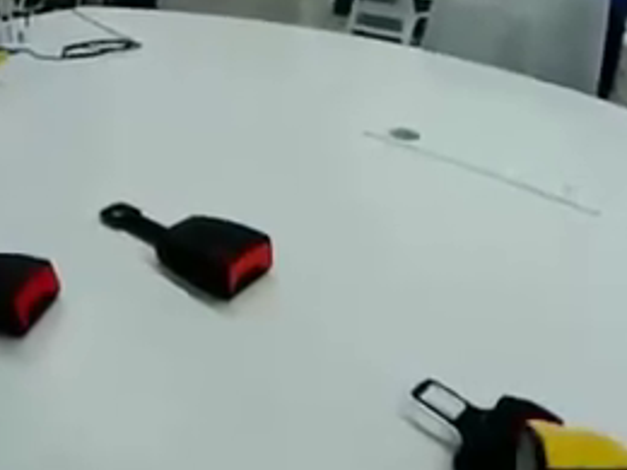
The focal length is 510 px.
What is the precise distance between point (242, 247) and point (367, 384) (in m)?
0.120

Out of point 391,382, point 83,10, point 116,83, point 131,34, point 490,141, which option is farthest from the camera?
point 83,10

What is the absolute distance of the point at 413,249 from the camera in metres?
0.405

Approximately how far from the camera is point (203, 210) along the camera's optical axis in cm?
42.5

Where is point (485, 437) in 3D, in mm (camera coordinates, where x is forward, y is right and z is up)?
(222, 87, -97)

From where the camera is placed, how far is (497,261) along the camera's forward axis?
40.0 centimetres

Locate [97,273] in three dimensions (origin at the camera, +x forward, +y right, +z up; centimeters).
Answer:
(33.6, -15.2, -2.9)

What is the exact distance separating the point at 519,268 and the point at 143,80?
0.651 m

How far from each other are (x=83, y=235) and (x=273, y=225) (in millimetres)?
156

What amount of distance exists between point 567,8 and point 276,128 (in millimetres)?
816

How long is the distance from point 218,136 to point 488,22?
32.44 inches

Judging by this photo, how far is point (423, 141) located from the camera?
2.021 feet

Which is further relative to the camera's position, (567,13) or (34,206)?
(567,13)

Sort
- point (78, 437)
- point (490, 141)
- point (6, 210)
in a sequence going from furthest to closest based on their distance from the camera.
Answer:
point (490, 141), point (6, 210), point (78, 437)

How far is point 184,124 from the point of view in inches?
23.91

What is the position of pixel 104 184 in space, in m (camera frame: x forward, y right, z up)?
(0.453, -0.198, 0.048)

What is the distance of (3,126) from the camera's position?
1.885 feet

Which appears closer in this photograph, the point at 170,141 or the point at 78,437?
the point at 78,437

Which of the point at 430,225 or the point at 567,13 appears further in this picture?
the point at 567,13

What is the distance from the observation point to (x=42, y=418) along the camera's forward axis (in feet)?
0.736

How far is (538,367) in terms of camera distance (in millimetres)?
298

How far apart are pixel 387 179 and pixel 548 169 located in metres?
0.236

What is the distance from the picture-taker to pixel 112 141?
54.6 centimetres
